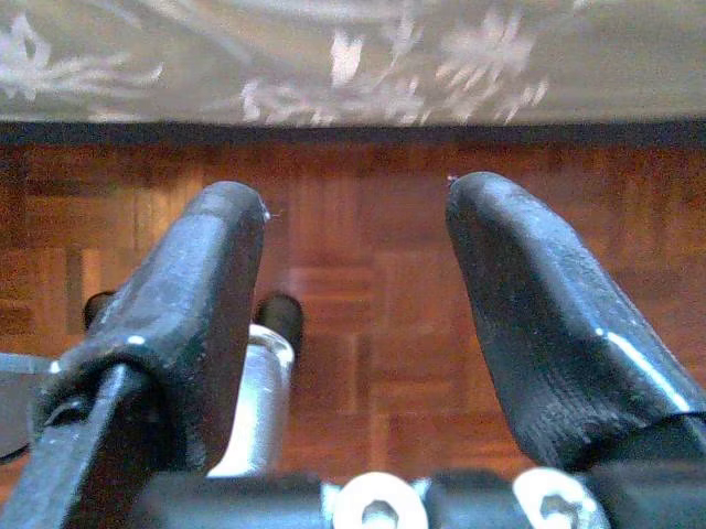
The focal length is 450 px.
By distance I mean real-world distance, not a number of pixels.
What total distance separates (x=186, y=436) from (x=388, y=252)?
0.649 metres

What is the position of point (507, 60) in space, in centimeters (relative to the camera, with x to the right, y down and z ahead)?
(14.5, -18.2, 40.2)

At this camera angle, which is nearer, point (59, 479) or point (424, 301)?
point (59, 479)

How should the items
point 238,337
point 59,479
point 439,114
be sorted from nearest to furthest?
point 59,479
point 238,337
point 439,114

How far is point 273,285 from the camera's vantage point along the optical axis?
0.698m

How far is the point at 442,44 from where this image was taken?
38.1 cm

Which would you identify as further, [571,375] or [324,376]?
[324,376]

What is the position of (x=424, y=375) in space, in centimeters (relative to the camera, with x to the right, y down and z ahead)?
(12.3, 19.1, 72.7)

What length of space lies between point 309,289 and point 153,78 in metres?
0.379

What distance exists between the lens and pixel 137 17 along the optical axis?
35.6cm

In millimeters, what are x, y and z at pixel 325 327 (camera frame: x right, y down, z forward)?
(-37, 109, 709)

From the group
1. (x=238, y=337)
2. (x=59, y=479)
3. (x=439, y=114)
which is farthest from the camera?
(x=439, y=114)

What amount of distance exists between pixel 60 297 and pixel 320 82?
1.754 ft

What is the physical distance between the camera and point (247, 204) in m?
0.086

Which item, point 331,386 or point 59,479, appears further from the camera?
point 331,386

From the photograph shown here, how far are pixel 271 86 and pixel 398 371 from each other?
1.588 feet

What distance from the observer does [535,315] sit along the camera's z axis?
64 mm

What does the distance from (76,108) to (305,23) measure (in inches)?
10.22

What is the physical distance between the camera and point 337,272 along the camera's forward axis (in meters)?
0.703

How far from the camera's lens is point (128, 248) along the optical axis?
0.676 meters

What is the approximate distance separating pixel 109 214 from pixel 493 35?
0.581 m

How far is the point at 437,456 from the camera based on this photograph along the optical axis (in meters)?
0.742

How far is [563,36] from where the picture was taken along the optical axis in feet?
1.237
